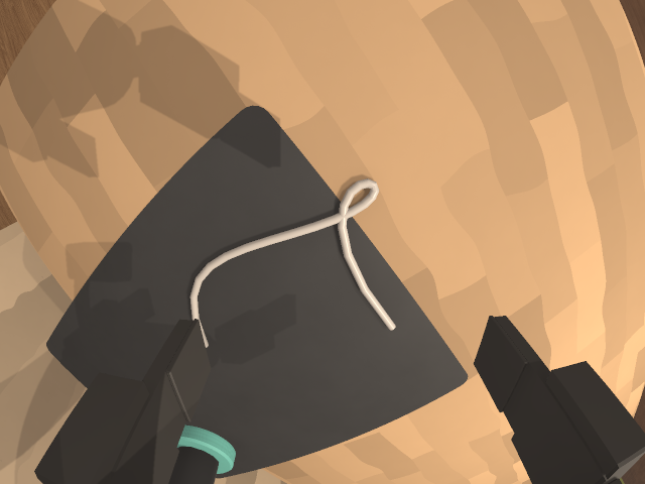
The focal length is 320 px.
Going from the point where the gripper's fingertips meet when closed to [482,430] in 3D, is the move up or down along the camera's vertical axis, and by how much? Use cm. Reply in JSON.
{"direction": "down", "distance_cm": 19.2}

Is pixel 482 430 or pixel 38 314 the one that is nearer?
pixel 482 430

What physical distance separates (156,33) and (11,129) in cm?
17.7

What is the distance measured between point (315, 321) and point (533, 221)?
0.610ft

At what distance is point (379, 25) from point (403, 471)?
0.479 m

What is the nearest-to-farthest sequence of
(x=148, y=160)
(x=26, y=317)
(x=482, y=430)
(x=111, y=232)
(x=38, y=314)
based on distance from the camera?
(x=148, y=160)
(x=111, y=232)
(x=482, y=430)
(x=26, y=317)
(x=38, y=314)

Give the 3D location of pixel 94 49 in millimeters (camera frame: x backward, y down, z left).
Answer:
(-157, -140, 166)

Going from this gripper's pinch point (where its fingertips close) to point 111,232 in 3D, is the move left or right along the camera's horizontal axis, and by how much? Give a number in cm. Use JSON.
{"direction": "left", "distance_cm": 17.6}

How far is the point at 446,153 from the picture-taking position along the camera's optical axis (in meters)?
0.188

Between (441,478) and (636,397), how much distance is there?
16.29 inches

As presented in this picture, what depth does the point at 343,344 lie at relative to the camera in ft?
0.804

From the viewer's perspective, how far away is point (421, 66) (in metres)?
0.167

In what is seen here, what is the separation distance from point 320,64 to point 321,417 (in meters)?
0.306

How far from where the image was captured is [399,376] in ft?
0.853

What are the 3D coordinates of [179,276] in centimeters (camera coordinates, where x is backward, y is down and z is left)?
(-22.4, 2.7, 10.9)

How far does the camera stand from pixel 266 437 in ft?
0.985

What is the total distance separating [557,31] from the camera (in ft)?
0.484

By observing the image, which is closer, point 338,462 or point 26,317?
point 338,462

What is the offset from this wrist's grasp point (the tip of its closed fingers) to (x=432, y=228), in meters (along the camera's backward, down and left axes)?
(-0.101, -0.047, -0.067)

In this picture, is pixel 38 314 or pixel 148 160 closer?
pixel 148 160

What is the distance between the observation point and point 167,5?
0.149m

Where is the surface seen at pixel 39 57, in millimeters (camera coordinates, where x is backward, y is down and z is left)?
(-152, -152, 233)

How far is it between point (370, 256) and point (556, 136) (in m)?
0.169

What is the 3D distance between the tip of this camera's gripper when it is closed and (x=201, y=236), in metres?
0.147

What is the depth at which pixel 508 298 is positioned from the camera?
9.04 inches

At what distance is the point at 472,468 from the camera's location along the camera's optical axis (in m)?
0.346

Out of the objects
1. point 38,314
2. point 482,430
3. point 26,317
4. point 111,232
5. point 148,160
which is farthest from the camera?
point 38,314
